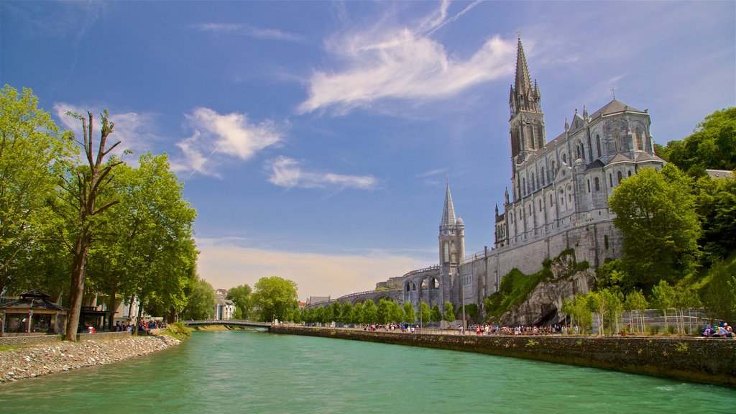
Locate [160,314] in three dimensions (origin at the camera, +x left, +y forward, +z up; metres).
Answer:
(23.96, 59.25, -12.42)

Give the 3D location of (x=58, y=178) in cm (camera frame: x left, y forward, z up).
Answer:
(1489, 2467, 137)

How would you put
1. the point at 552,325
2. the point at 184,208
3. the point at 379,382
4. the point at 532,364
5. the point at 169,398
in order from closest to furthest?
1. the point at 169,398
2. the point at 379,382
3. the point at 532,364
4. the point at 184,208
5. the point at 552,325

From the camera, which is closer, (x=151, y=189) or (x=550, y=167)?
(x=151, y=189)

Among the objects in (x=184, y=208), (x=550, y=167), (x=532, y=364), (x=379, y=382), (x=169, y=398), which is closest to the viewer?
(x=169, y=398)

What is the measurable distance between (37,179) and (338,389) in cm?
1553

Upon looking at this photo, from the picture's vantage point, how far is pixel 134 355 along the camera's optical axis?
2831 centimetres

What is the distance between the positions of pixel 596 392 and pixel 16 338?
21.6 metres

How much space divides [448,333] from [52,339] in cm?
2880

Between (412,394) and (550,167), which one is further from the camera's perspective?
(550,167)

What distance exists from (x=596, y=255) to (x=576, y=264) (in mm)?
2137

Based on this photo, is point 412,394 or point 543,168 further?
point 543,168

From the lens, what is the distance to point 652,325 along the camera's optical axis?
2819 cm

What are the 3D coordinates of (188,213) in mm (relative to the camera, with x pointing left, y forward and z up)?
(11187, 31984, -381)

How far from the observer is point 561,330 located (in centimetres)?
4028

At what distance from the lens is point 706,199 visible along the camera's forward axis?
38188 mm

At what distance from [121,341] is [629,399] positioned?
82.1 feet

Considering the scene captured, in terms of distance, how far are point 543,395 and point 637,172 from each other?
4089 cm

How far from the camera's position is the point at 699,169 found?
44.4m

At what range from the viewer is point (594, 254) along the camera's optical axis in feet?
148

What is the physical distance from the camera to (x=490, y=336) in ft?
114

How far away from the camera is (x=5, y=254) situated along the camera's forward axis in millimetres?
25312

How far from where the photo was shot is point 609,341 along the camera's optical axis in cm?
2402
